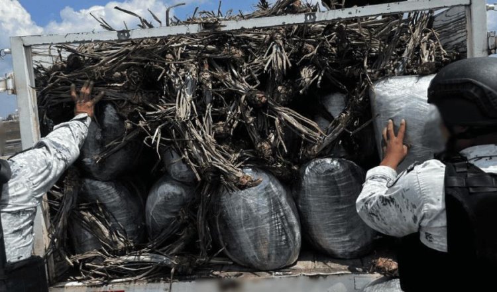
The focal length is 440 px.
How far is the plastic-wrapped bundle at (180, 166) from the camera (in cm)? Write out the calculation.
Edges: (164, 150), (193, 183)
Physical size ≈ 24.9 cm
Size in the image = √((193 - 164)² + (183 - 150)²) = 44 px
Depth = focal length · physical size / size in the image = 440 · 24.9 / 44 = 249.0 cm
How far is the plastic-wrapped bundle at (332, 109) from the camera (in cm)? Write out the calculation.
Edges: (343, 94), (316, 122)
Physical size ≈ 23.3 cm
Size in the image = √((343 - 316)² + (122 - 94)²) = 39 px
Depth = focal length · physical size / size in the image = 440 · 23.3 / 39 = 262.9 cm
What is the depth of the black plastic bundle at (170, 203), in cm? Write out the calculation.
Edges: (193, 187), (149, 238)
Physical size ≈ 38.8 cm
Size in the image = √((193 - 149)² + (238 - 187)²) = 67 px
Depth = focal length · physical size / size in the image = 440 · 38.8 / 67 = 254.8 cm
